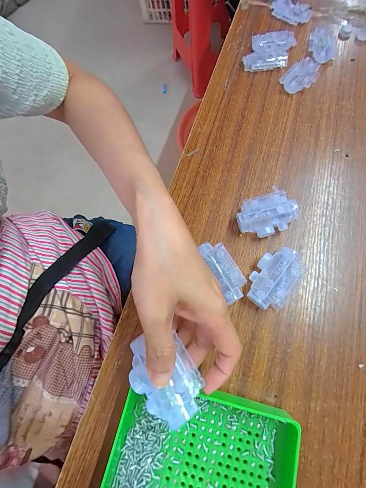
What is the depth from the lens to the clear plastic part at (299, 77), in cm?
38.6
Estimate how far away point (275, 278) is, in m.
0.259
